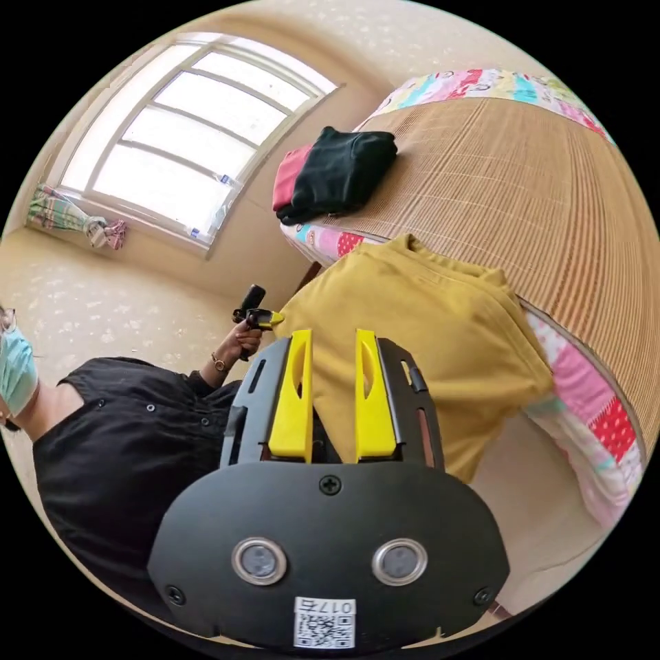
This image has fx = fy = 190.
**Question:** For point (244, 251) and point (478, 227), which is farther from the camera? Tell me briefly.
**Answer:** The farther one is point (244, 251).

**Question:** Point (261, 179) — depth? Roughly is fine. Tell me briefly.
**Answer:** Looks like 109 centimeters.

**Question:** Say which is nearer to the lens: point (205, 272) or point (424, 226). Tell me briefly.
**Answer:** Point (424, 226).

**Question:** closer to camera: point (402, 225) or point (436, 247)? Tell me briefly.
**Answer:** Closer: point (436, 247)

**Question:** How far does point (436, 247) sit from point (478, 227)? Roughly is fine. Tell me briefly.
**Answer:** About 8 centimeters, straight-line.

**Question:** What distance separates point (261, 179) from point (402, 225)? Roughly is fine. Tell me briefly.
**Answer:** Around 136 centimeters, point to point.

